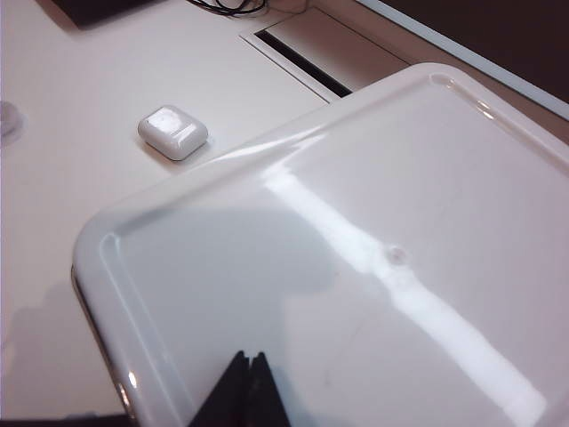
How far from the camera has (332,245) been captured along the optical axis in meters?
0.123

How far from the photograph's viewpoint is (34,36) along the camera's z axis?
0.459 meters

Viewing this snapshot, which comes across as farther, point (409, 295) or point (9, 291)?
point (9, 291)

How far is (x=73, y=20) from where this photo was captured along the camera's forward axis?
0.463 m

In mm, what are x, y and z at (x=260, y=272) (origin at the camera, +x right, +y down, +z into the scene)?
(-9, 18, 117)

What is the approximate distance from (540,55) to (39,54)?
1.639 ft

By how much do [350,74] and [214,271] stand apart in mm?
355

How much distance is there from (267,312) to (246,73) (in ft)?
1.179

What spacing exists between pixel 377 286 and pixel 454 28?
1.264ft

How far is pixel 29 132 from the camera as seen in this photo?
1.229 feet

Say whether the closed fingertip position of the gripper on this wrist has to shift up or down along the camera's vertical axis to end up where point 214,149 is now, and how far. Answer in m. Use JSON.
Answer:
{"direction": "up", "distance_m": 0.094}

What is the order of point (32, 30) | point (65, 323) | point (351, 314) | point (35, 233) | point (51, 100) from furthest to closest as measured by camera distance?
point (32, 30) > point (51, 100) > point (35, 233) > point (65, 323) > point (351, 314)

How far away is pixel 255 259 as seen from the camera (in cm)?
11.9

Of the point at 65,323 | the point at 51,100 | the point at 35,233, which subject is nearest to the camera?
the point at 65,323

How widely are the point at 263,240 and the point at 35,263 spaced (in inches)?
9.98

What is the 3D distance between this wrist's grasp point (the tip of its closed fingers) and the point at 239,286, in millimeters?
25

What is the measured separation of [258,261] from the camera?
119mm

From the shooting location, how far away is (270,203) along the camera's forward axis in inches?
5.19

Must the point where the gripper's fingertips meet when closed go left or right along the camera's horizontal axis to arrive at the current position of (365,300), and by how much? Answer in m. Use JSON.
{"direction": "right", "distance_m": 0.030}

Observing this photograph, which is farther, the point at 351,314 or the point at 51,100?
the point at 51,100

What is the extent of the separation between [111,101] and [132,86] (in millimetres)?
27

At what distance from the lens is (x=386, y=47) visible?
447 millimetres

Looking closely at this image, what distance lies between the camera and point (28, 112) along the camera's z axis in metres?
0.389

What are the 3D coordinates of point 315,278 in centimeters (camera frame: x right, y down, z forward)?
(0.7, 1.9, 11.6)

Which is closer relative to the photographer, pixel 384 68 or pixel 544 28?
pixel 544 28

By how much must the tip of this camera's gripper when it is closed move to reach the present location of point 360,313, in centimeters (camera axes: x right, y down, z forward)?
(2.8, -0.9, 1.5)

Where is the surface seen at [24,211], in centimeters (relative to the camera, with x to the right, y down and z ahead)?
(-21.2, -0.1, 32.5)
